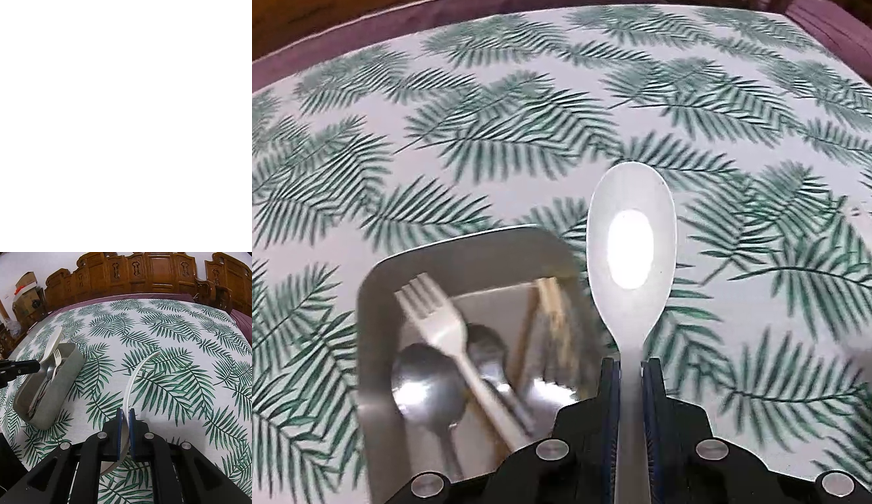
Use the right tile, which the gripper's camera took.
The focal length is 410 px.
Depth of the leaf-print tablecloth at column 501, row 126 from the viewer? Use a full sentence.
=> The z-distance from the camera to the leaf-print tablecloth at column 501, row 126 is 36.5 cm.
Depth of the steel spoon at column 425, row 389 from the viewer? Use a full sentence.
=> The z-distance from the camera to the steel spoon at column 425, row 389 is 20.3 cm.
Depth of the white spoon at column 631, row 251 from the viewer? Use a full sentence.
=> The z-distance from the camera to the white spoon at column 631, row 251 is 13.6 cm.
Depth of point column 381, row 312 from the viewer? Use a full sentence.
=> The z-distance from the camera to point column 381, row 312 is 21.9 cm.
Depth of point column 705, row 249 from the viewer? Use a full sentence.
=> The z-distance from the camera to point column 705, row 249 is 27.4 cm.
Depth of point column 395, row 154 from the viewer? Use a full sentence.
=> The z-distance from the camera to point column 395, row 154 is 35.2 cm.
